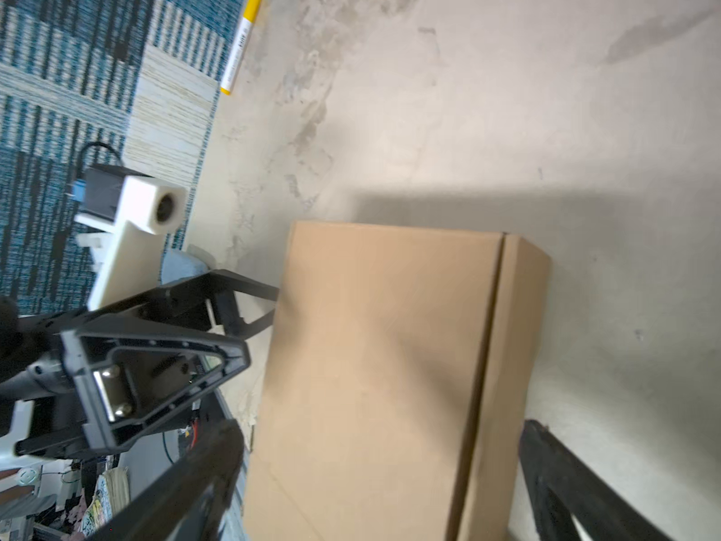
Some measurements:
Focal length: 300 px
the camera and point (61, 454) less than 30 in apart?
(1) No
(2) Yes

(2)

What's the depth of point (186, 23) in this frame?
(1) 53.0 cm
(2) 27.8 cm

(1)

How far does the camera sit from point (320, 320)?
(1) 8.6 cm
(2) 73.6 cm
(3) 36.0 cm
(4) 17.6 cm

(4)

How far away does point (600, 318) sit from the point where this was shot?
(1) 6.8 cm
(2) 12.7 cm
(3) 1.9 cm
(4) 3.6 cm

(2)

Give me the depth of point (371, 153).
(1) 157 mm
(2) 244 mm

(2)

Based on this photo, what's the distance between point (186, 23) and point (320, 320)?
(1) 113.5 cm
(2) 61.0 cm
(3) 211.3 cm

(2)

